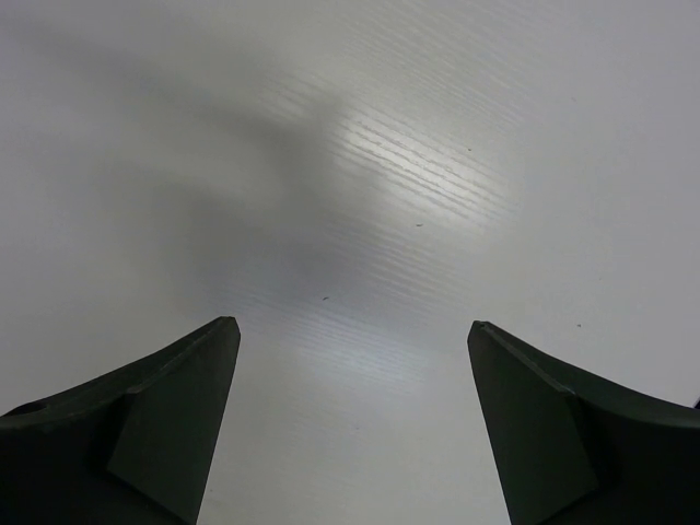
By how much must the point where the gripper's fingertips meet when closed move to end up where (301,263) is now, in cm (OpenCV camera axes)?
(-2.9, -2.4, 9.1)

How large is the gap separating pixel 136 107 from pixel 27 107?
5.0 centimetres

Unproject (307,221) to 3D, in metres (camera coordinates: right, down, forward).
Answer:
(-0.027, -0.025, 0.234)

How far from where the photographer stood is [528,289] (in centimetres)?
25.8

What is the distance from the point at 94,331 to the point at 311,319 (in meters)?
0.12

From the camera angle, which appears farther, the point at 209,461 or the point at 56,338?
the point at 56,338

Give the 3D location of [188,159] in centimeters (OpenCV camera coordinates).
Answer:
(-8.6, -5.5, 21.8)

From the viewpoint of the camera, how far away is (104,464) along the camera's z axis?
0.07 meters

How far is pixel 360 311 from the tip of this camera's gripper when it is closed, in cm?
10.3

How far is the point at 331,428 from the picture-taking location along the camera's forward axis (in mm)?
273

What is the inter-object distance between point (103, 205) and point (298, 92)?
0.380 feet

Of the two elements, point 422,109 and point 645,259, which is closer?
point 422,109

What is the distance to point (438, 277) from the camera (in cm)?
25.0

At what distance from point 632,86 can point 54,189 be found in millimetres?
308

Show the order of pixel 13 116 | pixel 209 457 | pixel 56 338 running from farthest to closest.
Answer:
pixel 56 338, pixel 13 116, pixel 209 457

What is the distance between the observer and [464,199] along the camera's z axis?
0.783ft

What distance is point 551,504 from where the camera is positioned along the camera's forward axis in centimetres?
8.7

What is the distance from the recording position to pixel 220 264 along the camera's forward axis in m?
0.24

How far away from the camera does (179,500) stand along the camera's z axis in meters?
0.10

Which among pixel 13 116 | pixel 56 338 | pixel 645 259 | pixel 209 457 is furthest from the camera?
pixel 645 259

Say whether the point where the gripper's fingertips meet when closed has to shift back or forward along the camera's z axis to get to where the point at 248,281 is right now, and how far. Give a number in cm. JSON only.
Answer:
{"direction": "forward", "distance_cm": 9.1}

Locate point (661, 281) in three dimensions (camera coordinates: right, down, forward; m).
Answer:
(0.189, 0.009, 0.266)

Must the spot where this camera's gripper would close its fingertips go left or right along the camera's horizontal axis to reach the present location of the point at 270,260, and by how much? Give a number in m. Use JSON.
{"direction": "left", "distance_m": 0.045}

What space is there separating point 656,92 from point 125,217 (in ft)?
0.96

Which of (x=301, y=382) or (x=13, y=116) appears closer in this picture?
(x=13, y=116)

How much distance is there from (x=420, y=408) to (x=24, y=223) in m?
0.25

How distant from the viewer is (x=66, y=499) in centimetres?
6.4
